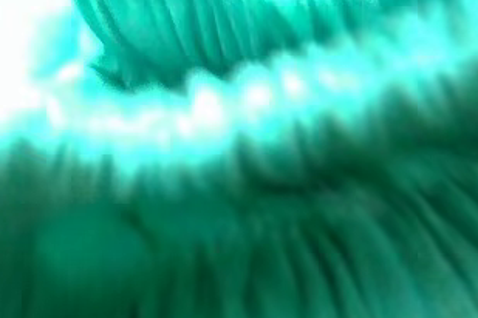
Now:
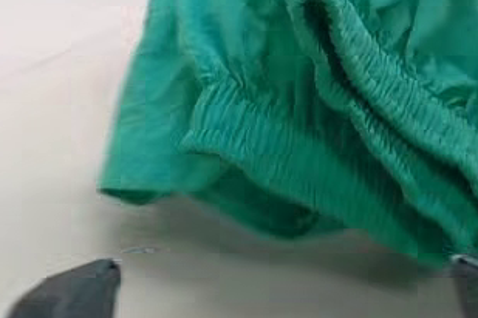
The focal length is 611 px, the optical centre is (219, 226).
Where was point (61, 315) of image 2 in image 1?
on the gripper
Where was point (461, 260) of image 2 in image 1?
on the gripper
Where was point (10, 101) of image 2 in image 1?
out of view
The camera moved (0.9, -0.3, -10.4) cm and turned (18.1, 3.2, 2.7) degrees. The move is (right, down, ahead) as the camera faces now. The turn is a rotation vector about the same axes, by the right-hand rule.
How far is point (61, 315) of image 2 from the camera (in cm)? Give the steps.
Same point in image 1: it moves with the camera, so can't triangulate
Depth by eye ~ 7.4 cm
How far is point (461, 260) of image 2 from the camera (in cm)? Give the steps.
Same point in image 1: it moves with the camera, so can't triangulate
Depth by eye ~ 9.7 cm
